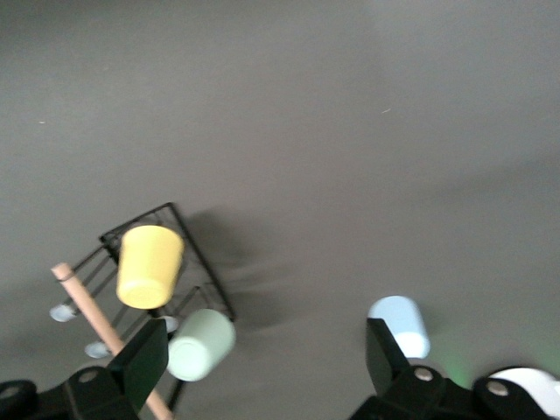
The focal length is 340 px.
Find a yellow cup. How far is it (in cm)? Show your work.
Position in the image: (150, 248)
Endpoints: (145, 308), (155, 225)
Span in pixels = √((155 − 145)² + (308 − 225)²) = 84 px
True span ≈ 10.6 cm
Distance = focal length × true span ÷ span in pixels = 340 × 10.6 ÷ 84 = 42.9 cm
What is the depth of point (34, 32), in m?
0.44
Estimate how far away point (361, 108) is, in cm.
46.4
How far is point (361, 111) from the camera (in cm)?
46.6
